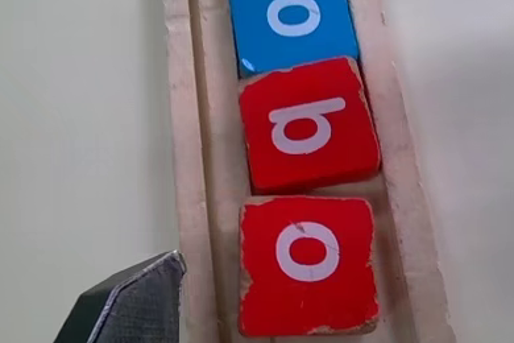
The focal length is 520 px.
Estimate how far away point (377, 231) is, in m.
0.121
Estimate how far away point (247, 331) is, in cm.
10.8
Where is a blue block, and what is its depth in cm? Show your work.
Location: (293, 20)
Edge pixels: (234, 27), (348, 8)
Apparent span = √((348 - 234)² + (27 - 8)²) = 116 px
Real span ≈ 3.0 cm
Distance from the camera = focal length × real span / apparent span = 520 × 3.0 / 116 = 13.4 cm
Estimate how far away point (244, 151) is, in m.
0.127
